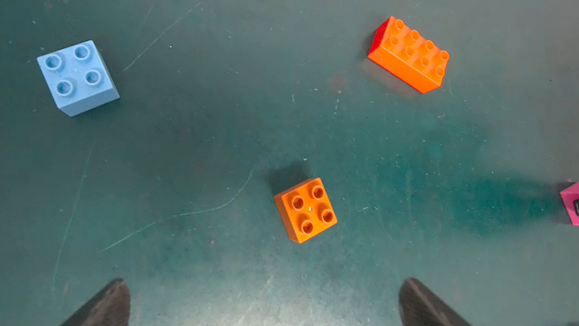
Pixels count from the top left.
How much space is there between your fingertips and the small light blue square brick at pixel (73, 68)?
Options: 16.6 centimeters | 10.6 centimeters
16.6 centimeters
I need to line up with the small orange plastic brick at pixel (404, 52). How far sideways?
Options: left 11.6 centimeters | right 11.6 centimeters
right 11.6 centimeters
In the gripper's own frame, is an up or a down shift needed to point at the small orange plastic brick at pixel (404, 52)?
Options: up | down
up
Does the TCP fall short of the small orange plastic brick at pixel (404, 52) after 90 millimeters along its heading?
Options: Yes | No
Yes
